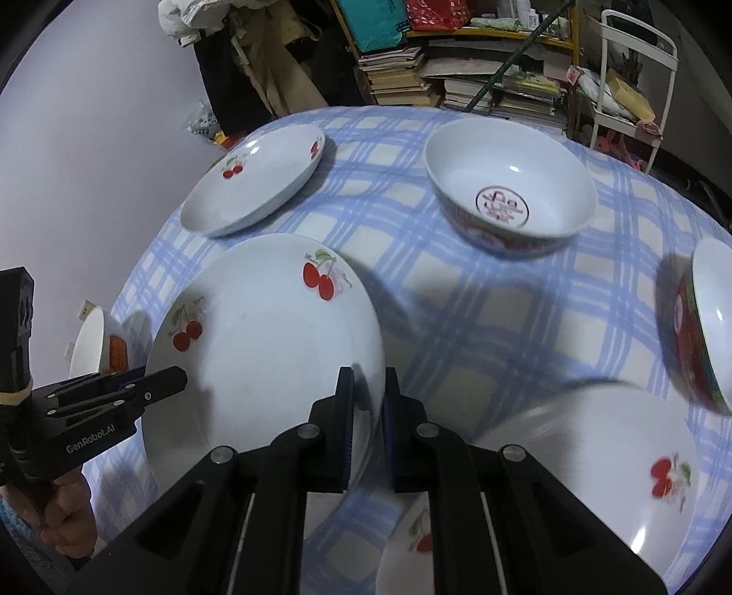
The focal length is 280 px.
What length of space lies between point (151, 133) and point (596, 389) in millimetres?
1275

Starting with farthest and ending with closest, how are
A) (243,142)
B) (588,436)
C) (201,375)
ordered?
(243,142) > (201,375) > (588,436)

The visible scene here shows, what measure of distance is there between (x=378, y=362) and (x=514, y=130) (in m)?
0.186

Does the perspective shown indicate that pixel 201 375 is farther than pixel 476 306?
Yes

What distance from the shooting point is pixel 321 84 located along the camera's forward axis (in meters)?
0.747

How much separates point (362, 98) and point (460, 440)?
43.96 inches

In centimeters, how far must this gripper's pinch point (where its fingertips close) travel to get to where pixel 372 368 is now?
1.9

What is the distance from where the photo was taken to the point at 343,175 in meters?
0.240

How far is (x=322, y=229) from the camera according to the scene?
210 mm

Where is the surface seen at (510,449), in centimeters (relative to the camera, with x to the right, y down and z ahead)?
(4.2, 4.3, 6.7)

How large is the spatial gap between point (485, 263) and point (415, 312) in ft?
0.183

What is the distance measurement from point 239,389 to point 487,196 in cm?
21.5

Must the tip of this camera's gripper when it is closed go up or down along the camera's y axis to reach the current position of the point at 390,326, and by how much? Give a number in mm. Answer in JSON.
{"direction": "up", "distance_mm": 24}

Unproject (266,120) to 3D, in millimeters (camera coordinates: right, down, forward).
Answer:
(-352, -654, 810)

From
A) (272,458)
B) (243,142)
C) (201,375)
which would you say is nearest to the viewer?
(272,458)

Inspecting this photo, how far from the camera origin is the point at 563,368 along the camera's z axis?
0.381 feet

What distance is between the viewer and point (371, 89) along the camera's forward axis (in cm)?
75.5

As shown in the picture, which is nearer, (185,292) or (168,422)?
(168,422)

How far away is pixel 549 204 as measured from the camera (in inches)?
6.48

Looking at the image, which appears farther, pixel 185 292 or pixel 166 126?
pixel 166 126

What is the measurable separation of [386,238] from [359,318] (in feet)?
0.249

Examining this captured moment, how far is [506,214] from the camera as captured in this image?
0.172 metres

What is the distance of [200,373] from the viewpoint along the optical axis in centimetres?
17.7

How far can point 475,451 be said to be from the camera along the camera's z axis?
7.2 cm

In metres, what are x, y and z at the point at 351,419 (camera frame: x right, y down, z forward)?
(-0.005, 0.040, 0.092)

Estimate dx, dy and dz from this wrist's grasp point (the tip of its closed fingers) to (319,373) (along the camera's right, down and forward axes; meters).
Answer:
(-0.026, 0.001, 0.017)

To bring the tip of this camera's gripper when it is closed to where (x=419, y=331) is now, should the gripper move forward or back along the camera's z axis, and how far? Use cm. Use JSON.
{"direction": "forward", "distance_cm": 2.7}
